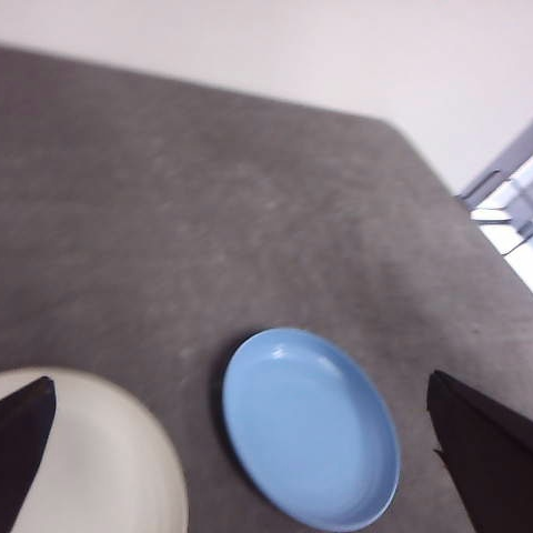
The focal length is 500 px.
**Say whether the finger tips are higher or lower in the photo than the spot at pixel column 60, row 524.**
higher

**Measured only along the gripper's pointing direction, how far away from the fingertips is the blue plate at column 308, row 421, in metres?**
0.318

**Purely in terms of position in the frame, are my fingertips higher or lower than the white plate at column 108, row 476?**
higher

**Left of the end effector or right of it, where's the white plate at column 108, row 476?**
left

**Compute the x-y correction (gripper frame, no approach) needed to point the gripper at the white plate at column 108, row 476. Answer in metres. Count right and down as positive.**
[-0.104, +0.215]

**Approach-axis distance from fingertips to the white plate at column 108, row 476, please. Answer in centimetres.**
20.1

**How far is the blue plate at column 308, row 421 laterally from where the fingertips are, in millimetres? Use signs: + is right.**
+64

